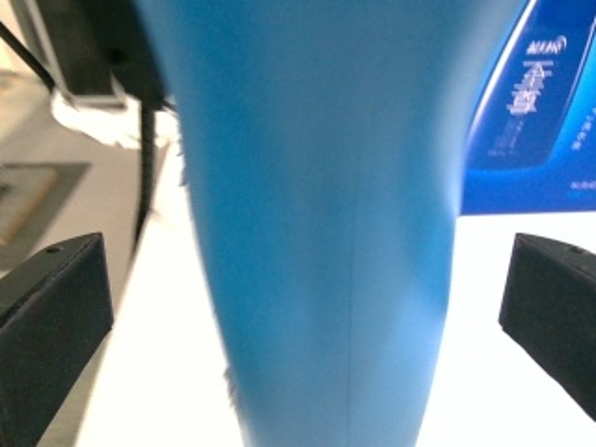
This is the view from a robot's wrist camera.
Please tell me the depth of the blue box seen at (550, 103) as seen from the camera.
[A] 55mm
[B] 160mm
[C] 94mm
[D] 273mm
[D] 273mm
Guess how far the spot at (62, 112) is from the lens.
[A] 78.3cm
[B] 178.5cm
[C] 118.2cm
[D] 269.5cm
[B] 178.5cm
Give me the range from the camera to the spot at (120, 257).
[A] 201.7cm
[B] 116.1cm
[B] 116.1cm
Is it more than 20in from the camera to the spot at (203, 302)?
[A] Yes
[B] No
[B] No
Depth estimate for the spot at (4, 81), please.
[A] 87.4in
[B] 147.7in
[A] 87.4in
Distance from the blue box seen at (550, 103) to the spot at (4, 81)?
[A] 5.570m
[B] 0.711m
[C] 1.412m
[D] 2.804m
[D] 2.804m
